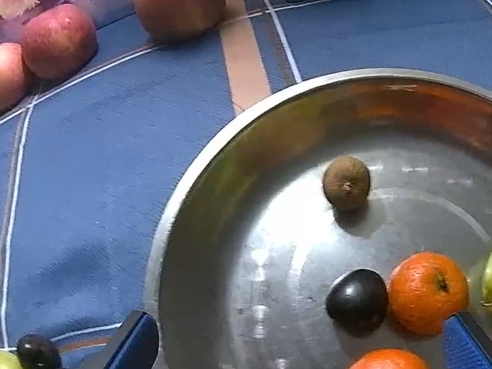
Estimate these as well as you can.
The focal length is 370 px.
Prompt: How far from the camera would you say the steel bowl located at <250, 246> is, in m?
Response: 0.191m.

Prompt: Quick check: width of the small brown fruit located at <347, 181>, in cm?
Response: About 2.4cm across.

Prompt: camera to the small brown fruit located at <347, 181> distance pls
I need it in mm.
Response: 177mm, roughly.

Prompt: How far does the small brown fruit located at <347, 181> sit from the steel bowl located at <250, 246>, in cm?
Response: 6.0cm

